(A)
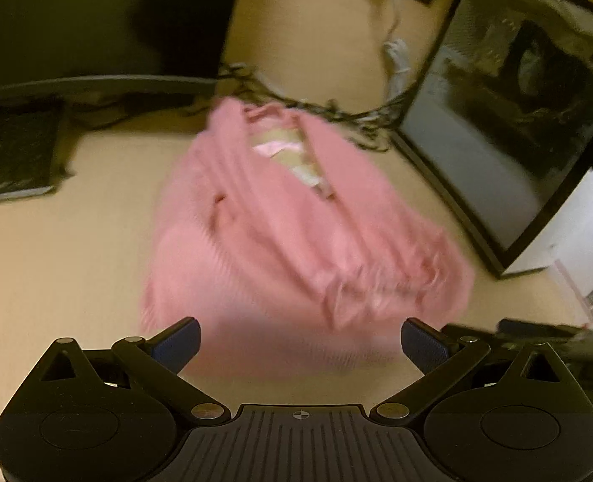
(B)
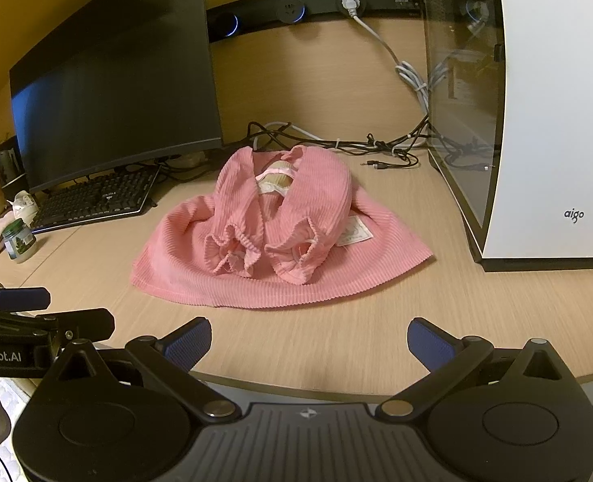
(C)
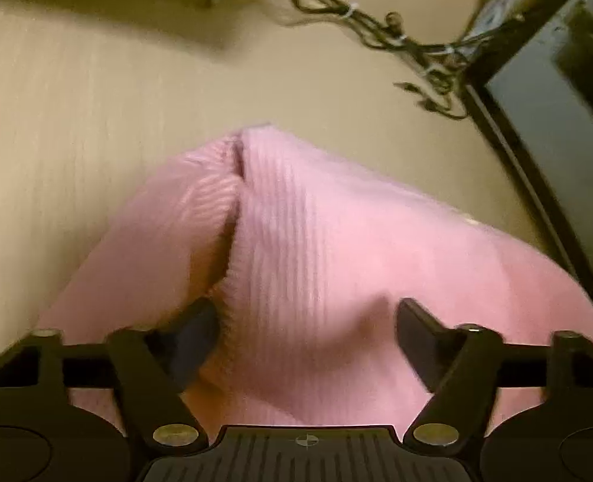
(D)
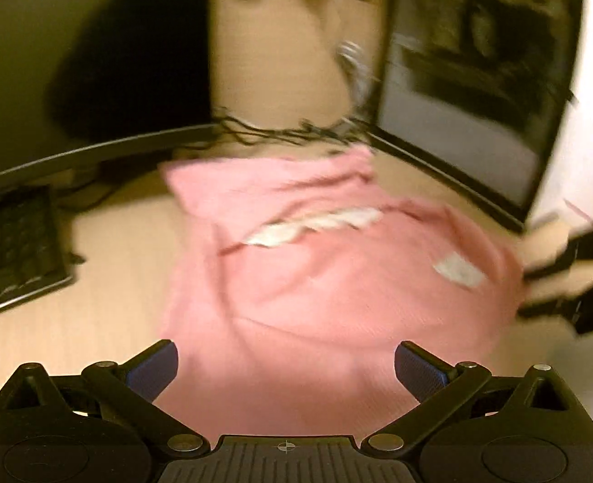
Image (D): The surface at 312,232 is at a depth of 36.4 cm.
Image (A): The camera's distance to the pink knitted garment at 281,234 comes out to 30.1 cm.
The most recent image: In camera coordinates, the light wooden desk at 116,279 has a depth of 30.7 cm.
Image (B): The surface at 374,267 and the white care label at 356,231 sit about 6.8 cm from each other.
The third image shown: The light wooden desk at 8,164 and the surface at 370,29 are 41.3 cm apart.
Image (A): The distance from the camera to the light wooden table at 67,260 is 24.1 cm.
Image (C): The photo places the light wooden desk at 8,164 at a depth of 18.0 cm.
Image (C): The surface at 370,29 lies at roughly 46.1 cm from the camera.
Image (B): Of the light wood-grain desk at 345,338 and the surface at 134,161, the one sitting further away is the surface at 134,161.
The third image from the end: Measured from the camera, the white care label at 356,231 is 35.2 cm away.
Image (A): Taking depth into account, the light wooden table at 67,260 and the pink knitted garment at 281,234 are 21.0 cm apart.
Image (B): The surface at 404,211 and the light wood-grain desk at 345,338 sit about 22.7 cm from each other.
